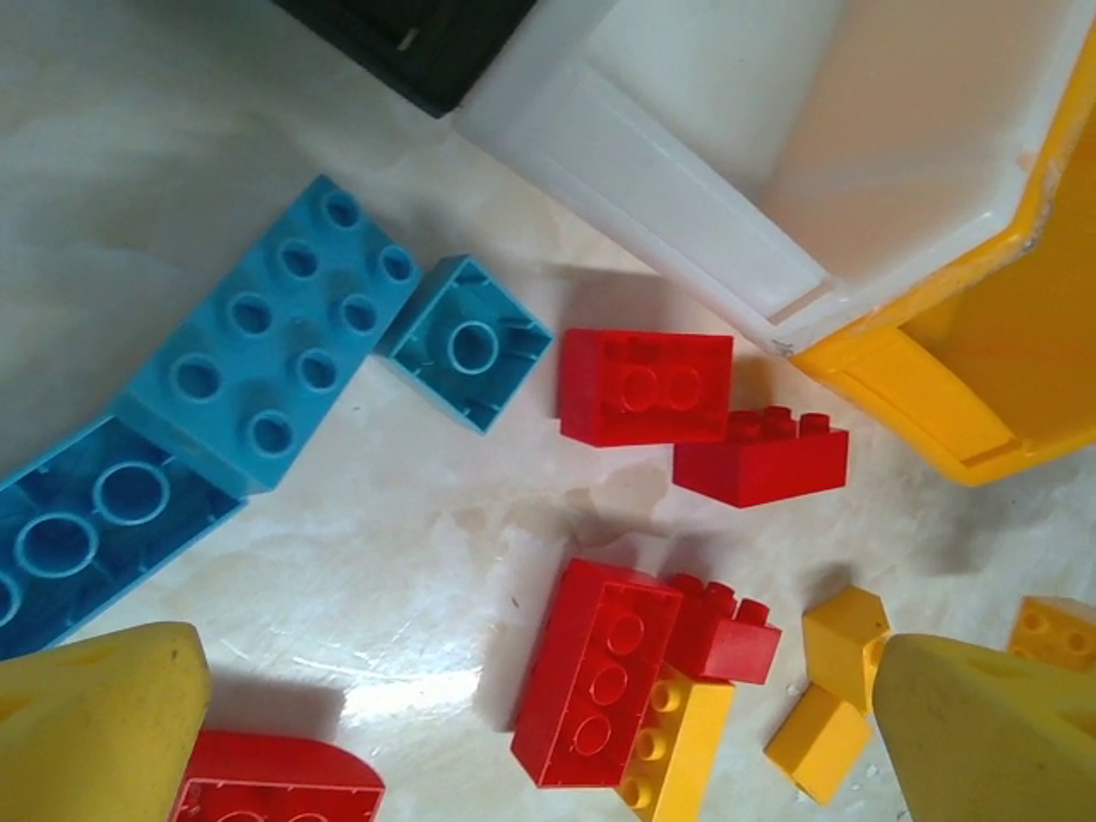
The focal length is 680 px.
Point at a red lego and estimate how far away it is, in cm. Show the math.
Pixel: (610, 617)
Edge pixels: (535, 661), (648, 697)
Size in the image = √((648 − 535)² + (697 − 661)²) = 119 px
Physical size ≈ 3.6 cm
Depth = focal length × physical size / size in the image = 680 × 3.6 / 119 = 20.6 cm
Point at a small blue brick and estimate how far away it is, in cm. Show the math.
Pixel: (463, 341)
Edge pixels: (411, 300), (522, 381)
Size in the image = √((522 − 411)² + (381 − 300)²) = 137 px
Physical size ≈ 3.4 cm
Depth = focal length × physical size / size in the image = 680 × 3.4 / 137 = 16.9 cm
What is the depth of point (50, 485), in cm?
13.1
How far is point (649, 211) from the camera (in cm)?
16.3
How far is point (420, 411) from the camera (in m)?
0.183
